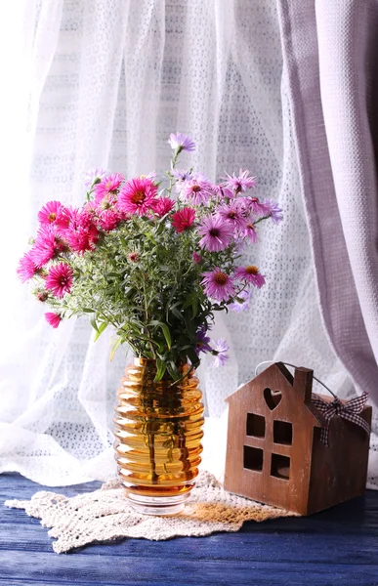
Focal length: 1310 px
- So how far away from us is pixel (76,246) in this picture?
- Close to 160.3 centimeters.
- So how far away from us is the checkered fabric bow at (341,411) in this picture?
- Close to 179.4 centimeters.
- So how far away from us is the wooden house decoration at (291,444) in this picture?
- Close to 175.5 centimeters.
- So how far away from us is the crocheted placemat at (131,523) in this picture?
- Close to 170.2 centimeters.
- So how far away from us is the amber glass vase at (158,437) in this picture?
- Close to 168.1 centimeters.
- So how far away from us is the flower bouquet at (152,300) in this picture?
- Close to 165.9 centimeters.
